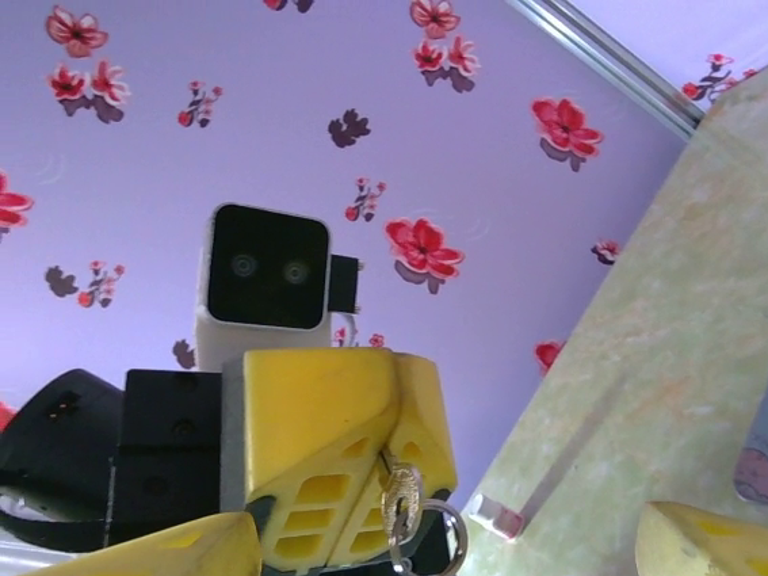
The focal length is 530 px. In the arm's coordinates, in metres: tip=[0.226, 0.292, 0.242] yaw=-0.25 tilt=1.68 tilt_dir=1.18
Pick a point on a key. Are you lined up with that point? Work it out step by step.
Key: at (402, 512)
Going straight down, the gripper lands: below the picture
Error right in the picture ≈ -0.015 m
Error up in the picture ≈ 0.022 m
Picture right, in the arm's axes = (cos(yaw), sin(yaw)) = (cos(-0.25), sin(-0.25)) = (0.969, -0.247)
Picture up, in the arm's axes = (-sin(yaw), cos(yaw)) = (0.247, 0.969)
Move = error right × picture right + error up × picture up = -0.015 × (0.969, -0.247) + 0.022 × (0.247, 0.969) = (-0.009, 0.025) m
New position = tip + move = (0.226, 0.292) + (-0.009, 0.025) = (0.217, 0.317) m
Distance to move = √((-0.009)² + 0.025²) = 0.027 m
Lined up (within 0.02 m)? 0.027 ≥ 0.02, so no
